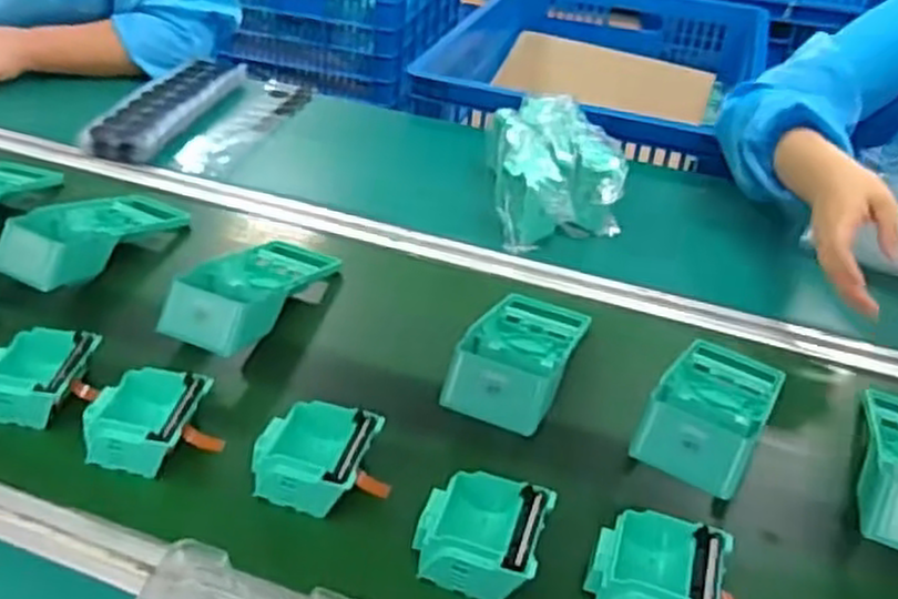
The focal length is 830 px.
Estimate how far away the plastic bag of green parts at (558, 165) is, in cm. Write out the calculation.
Edges: (532, 97), (532, 251)
Actual size ≈ 17.7 cm
Apparent size = 251 − 97 = 154 px
Depth = focal length × actual size ÷ apparent size = 830 × 17.7 ÷ 154 = 95.4 cm
